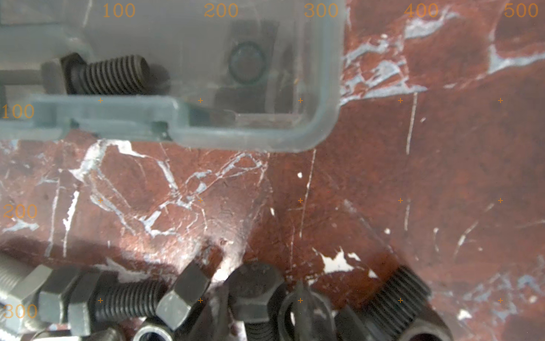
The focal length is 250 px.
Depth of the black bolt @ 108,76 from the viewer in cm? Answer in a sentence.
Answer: Measured from the camera, the black bolt @ 108,76 is 9.0 cm away.
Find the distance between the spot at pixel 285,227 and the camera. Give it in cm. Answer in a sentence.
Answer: Seen from the camera, the spot at pixel 285,227 lies at a depth of 10.9 cm.
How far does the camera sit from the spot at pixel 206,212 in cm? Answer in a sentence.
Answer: By my estimate, the spot at pixel 206,212 is 11.1 cm from the camera.
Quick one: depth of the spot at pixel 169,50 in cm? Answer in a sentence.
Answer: Looking through the camera, the spot at pixel 169,50 is about 10.0 cm away.
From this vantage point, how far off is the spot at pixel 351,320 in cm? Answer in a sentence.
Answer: The spot at pixel 351,320 appears at a camera distance of 9.6 cm.
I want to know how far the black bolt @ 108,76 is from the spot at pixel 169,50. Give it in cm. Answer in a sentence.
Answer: The black bolt @ 108,76 and the spot at pixel 169,50 sit about 2.6 cm from each other.
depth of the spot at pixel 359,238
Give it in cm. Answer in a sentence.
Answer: Measured from the camera, the spot at pixel 359,238 is 10.6 cm away.
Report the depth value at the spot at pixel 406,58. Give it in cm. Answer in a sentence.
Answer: In camera coordinates, the spot at pixel 406,58 has a depth of 9.5 cm.
